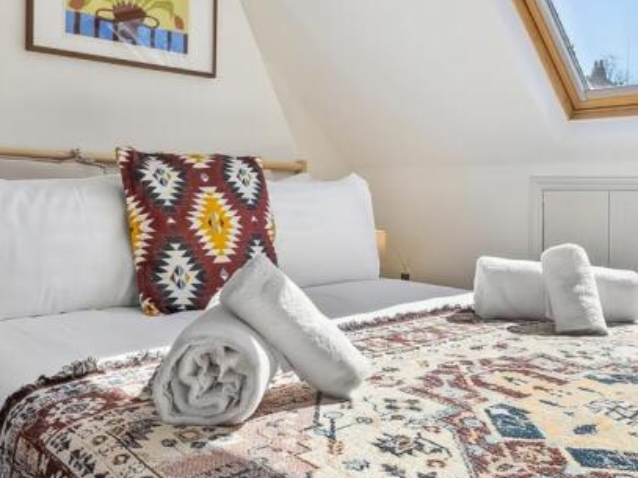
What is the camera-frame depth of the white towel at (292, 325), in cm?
90.0
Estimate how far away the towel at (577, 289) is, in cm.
134.5
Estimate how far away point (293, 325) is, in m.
0.852
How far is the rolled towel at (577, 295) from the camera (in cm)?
134.5
